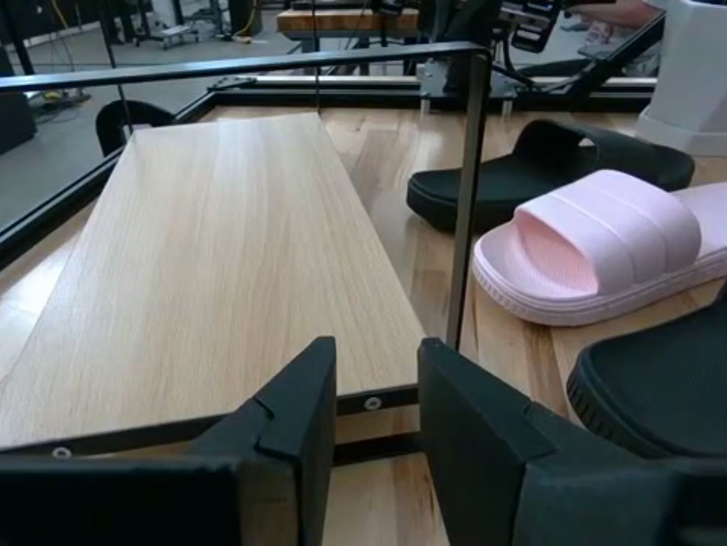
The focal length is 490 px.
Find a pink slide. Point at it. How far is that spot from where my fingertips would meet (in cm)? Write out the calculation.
Where the fingertips would meet: at (385, 363), depth ≈ 11.0 cm
Pink slide: at (611, 243), depth ≈ 28.8 cm
Forward = object depth − fingertip depth = 28.8 − 11.0 = 17.8 cm
Right of the fingertips ≈ 15.0 cm
Down from the fingertips ≈ -3.9 cm
Distance = √(forward² + right² + down²) = √(17.8² + 15.0² + (-3.9)²) = 23.6 cm
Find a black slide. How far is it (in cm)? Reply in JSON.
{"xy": [550, 160], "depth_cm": 43.3}
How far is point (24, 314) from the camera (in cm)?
33.7
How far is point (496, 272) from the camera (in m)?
0.300
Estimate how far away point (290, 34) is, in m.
1.661
